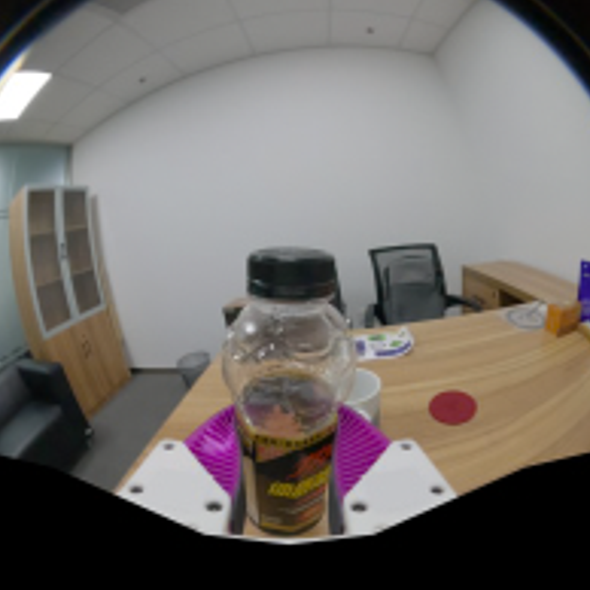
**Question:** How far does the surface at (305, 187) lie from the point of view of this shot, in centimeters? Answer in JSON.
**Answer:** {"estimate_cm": 169.3}

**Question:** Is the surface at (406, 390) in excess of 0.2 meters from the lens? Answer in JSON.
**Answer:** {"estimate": true}

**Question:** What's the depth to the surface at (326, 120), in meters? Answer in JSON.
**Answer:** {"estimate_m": 1.553}

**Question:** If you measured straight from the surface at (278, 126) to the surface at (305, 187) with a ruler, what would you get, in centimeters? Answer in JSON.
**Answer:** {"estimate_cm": 50.5}

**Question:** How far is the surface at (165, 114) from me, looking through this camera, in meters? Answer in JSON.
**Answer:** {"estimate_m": 1.589}

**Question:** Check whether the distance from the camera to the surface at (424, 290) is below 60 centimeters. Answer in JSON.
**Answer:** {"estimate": false}

